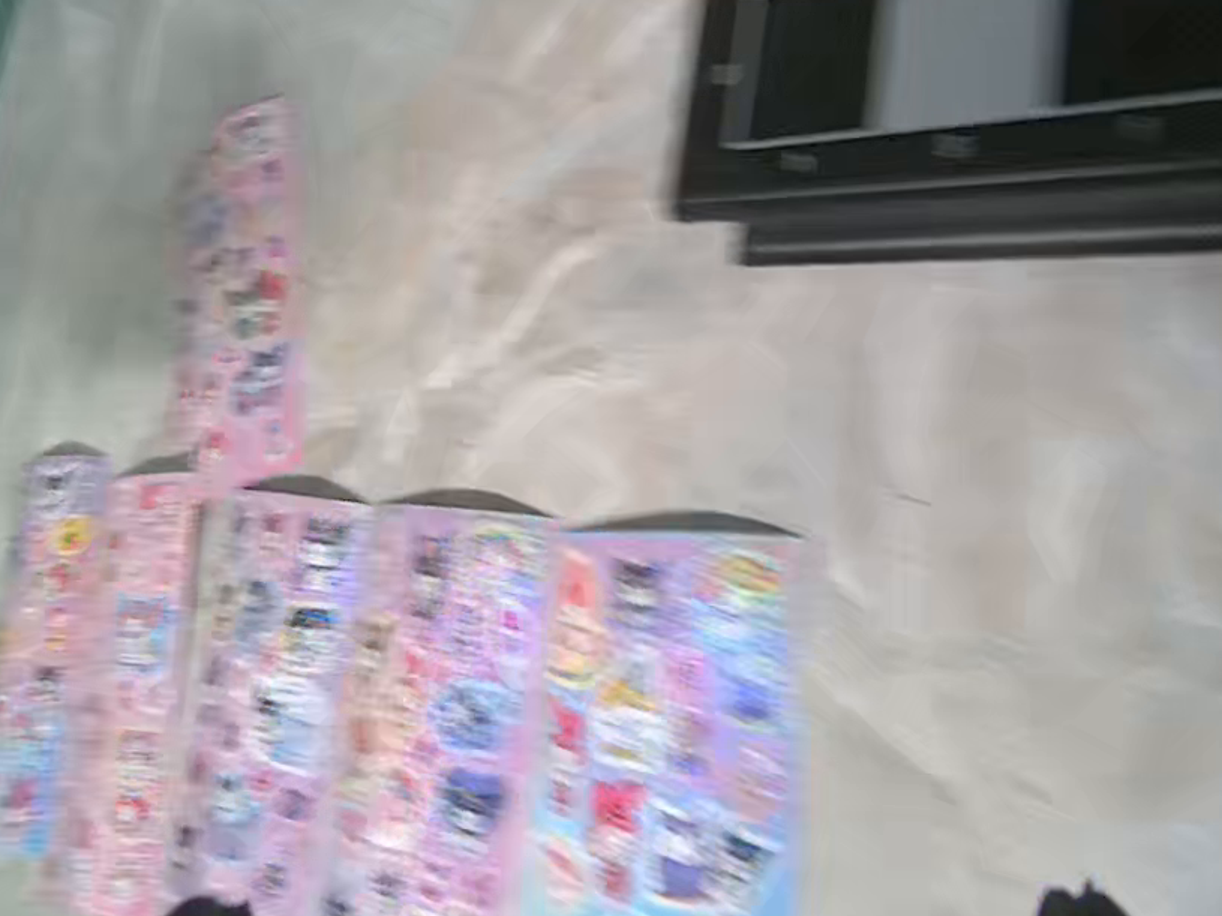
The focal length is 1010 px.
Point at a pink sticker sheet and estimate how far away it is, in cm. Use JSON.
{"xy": [240, 387], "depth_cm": 42.6}
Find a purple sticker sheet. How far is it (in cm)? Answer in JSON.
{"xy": [50, 624], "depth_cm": 48.2}
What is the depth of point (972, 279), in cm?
26.1
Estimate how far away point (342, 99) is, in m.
0.426
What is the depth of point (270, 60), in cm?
46.5
